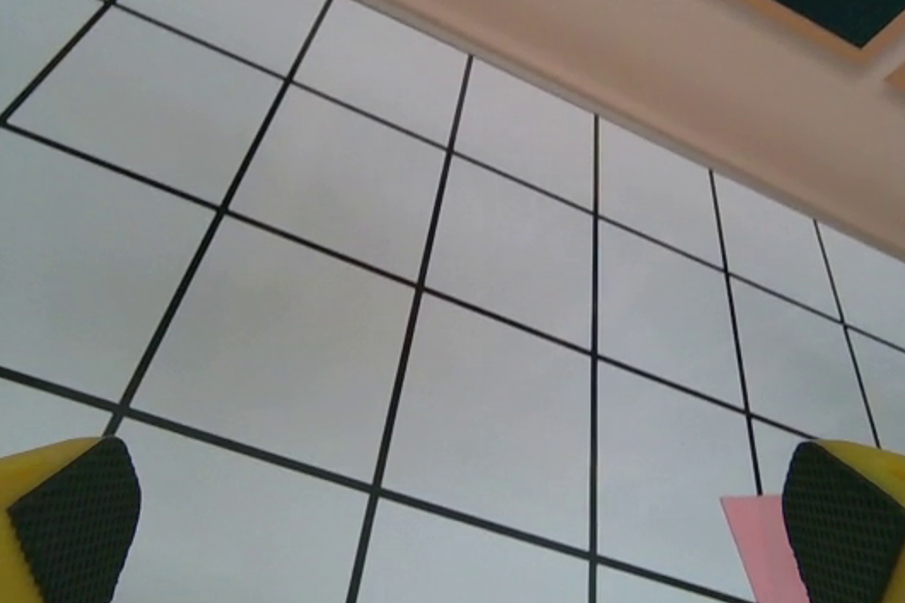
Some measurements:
The lateral offset of the pink paper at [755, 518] from the gripper fingertips is 149 millimetres to the right.
The remaining forward travel before the fingers are even with the pink paper is 166 millimetres.
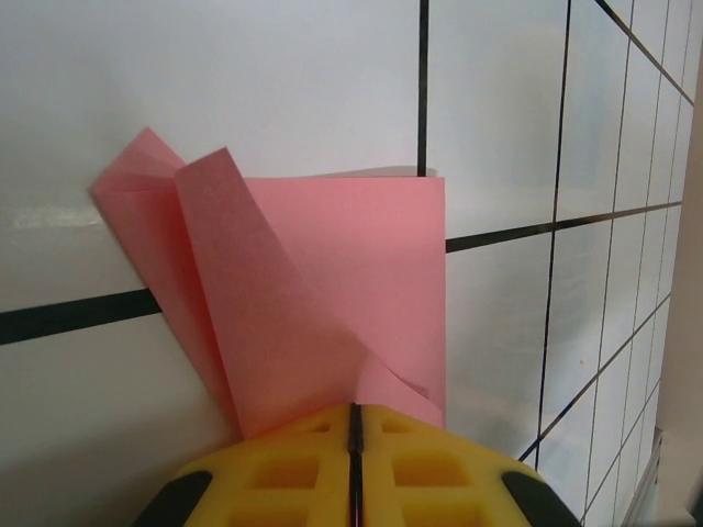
The lateral offset of the thin pink-red paper sheet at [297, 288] from the gripper fingertips is 11 millimetres to the left.
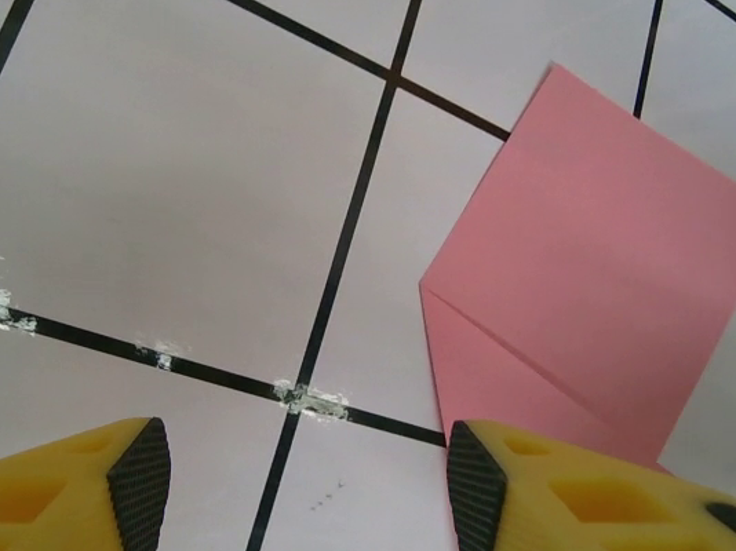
The lateral offset of the thin pink-red paper sheet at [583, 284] from the gripper fingertips is 96 millimetres to the right.
